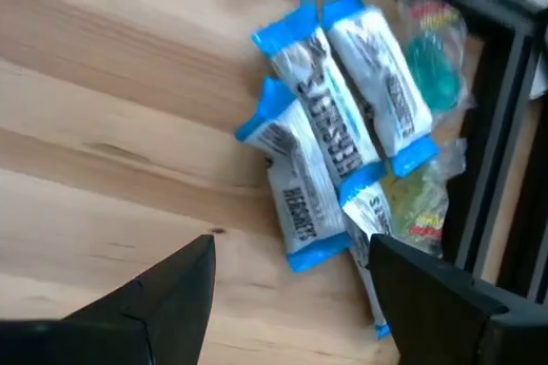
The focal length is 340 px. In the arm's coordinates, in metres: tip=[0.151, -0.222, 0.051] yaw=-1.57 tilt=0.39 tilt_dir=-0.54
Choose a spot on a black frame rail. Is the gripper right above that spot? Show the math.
Black frame rail: at (490, 158)
Going straight down, the gripper lands at: (260, 223)
Gap right in the image ≈ 0.122 m
Gap up in the image ≈ 0.033 m
Image right, in the arm's axes = (cos(yaw), sin(yaw)) = (cos(-1.57), sin(-1.57)) = (0.001, -1.000)
Image up, in the arm's axes = (-sin(yaw), cos(yaw)) = (1.000, 0.001)
Move = gap right × image right + gap up × image up = 0.122 × (0.001, -1.000) + 0.033 × (1.000, 0.001) = (0.033, -0.122) m
New position = tip + move = (0.151, -0.222) + (0.033, -0.122) = (0.184, -0.344) m
Distance to move = √(0.033² + (-0.122)²) = 0.126 m
Lined up (within 0.02 m)? 0.126 ≥ 0.02, so no
